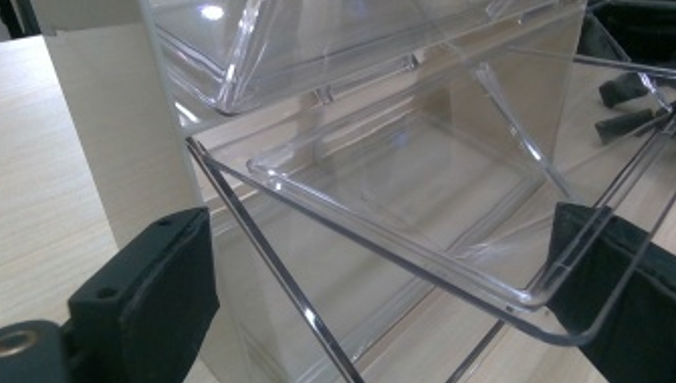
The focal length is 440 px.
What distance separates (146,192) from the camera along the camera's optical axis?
0.142 meters

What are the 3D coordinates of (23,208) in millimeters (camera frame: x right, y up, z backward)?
(-182, -10, -250)

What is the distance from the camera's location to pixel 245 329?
0.143 meters

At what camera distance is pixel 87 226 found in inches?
9.65

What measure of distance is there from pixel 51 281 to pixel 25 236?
0.127 ft

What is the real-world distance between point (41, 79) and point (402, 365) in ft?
1.182

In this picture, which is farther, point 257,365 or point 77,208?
point 77,208

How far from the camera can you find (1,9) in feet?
4.131

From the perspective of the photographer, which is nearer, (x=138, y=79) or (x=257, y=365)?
(x=138, y=79)

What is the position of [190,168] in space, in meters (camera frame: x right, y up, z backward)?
(-0.039, 0.006, -0.115)

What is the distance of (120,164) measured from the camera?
0.495 feet

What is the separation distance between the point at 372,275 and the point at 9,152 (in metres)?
0.252

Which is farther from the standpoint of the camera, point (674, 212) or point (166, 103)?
point (674, 212)

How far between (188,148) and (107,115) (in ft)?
0.151

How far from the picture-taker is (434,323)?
0.221 metres

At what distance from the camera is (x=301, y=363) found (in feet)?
0.630

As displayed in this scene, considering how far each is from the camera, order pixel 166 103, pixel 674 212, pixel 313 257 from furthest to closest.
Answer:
1. pixel 674 212
2. pixel 313 257
3. pixel 166 103

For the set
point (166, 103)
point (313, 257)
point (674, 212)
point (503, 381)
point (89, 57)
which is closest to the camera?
point (166, 103)

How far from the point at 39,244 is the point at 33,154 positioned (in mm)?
87

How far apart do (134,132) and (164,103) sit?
28 millimetres

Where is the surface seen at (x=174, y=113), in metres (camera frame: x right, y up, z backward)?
(-0.041, 0.019, -0.109)

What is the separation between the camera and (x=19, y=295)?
20.8 cm

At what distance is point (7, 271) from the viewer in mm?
217
